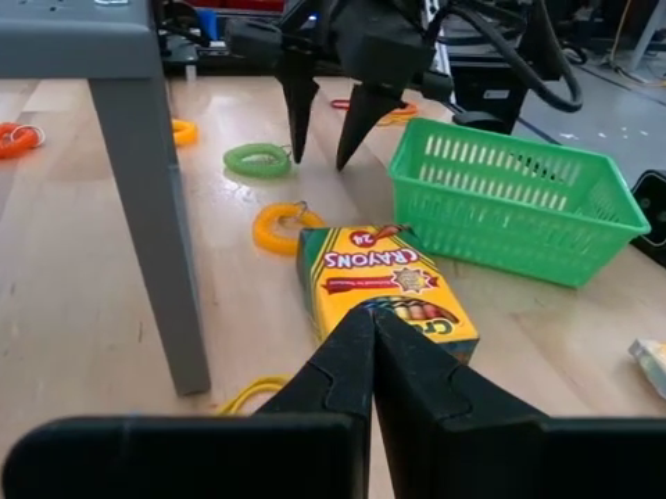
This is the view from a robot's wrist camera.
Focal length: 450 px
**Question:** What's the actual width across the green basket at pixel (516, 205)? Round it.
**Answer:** 14 centimetres

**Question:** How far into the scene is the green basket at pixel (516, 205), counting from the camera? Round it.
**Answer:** 26 centimetres

